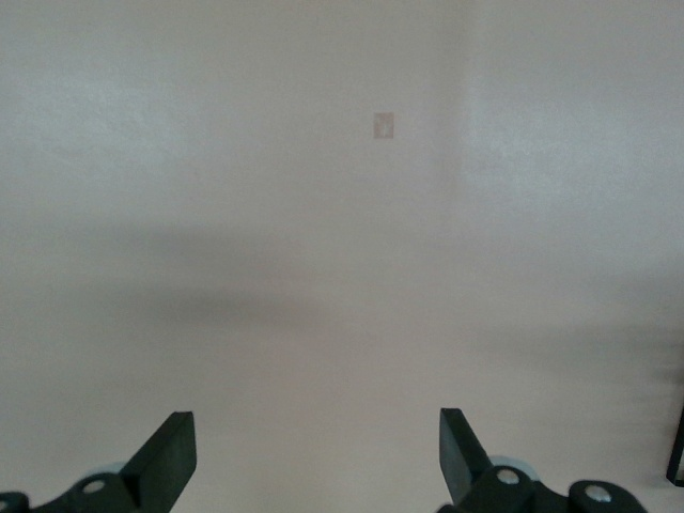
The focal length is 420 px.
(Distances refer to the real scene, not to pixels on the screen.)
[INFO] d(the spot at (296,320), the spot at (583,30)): 48.1cm
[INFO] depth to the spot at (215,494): 58.4cm
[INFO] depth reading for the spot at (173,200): 51.3cm
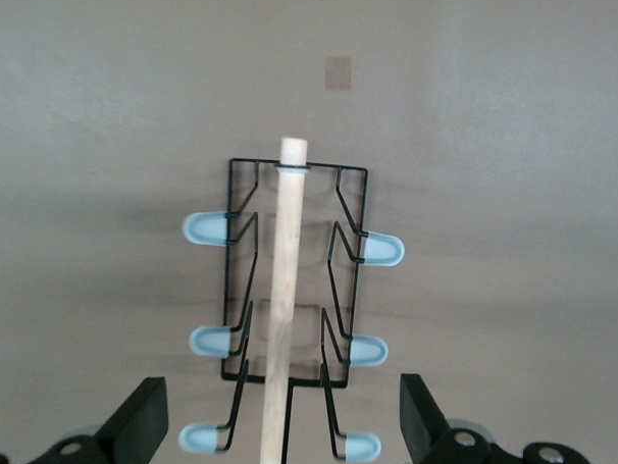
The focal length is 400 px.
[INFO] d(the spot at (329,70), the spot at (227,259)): 20.4cm
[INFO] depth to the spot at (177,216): 38.6cm
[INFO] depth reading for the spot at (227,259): 39.2cm
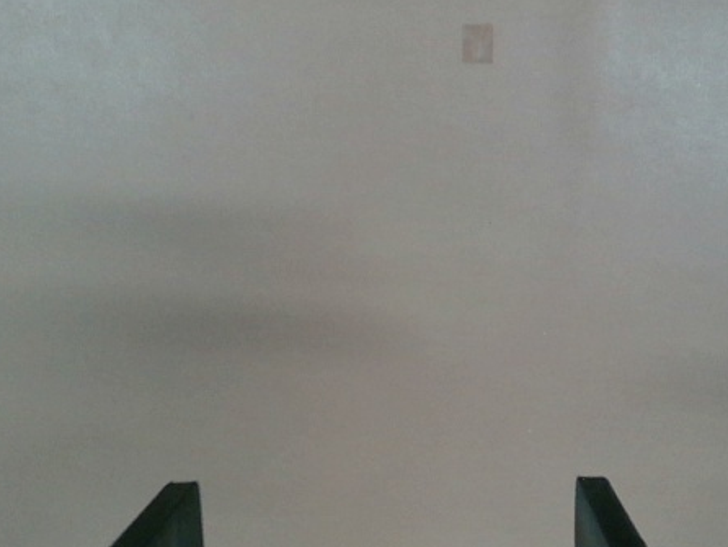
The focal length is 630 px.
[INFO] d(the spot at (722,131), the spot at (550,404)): 26.3cm
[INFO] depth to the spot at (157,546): 13.3cm
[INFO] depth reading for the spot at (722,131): 46.7cm
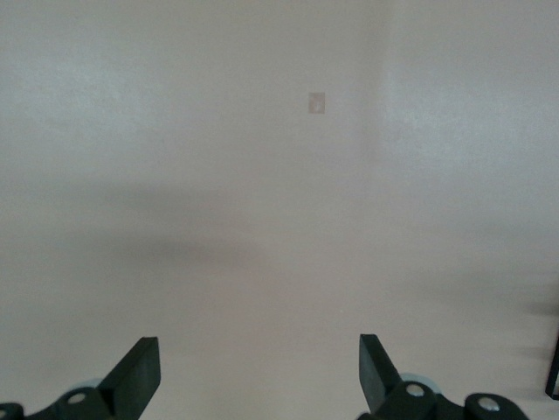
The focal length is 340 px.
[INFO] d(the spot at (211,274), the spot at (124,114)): 27.6cm
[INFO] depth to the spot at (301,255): 53.2cm
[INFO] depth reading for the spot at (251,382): 57.2cm
